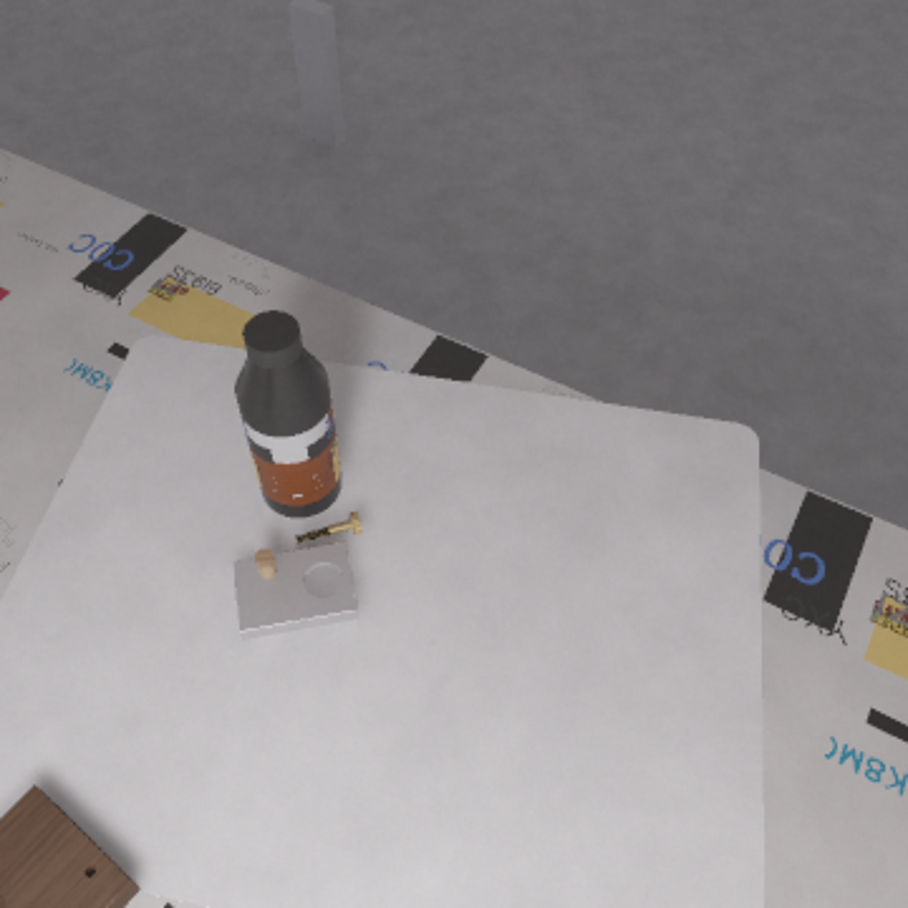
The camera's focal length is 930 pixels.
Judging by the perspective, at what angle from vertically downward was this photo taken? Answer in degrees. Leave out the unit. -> 36
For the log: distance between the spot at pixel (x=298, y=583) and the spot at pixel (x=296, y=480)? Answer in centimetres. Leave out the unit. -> 6
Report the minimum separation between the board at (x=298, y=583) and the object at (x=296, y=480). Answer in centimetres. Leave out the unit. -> 3
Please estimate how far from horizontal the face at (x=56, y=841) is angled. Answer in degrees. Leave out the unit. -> 0
